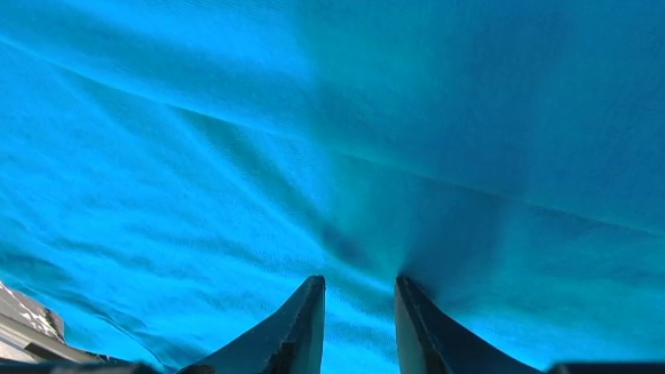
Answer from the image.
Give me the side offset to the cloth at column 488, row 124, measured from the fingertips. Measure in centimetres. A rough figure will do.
3 cm to the right
